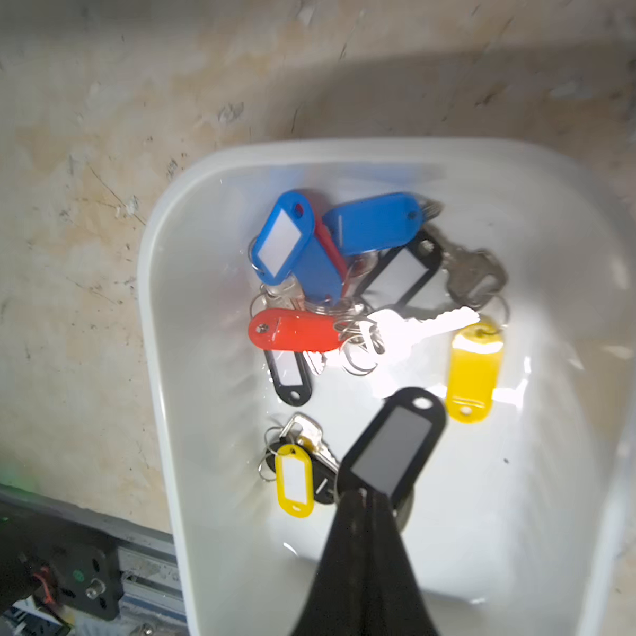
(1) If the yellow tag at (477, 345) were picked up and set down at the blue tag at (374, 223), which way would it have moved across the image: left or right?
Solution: Left
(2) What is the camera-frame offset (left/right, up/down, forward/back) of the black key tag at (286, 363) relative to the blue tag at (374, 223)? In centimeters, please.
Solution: 4.4 cm left; 6.0 cm down; 3.1 cm forward
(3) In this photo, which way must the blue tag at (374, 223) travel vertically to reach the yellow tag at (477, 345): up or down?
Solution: Down
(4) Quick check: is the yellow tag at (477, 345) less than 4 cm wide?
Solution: Yes
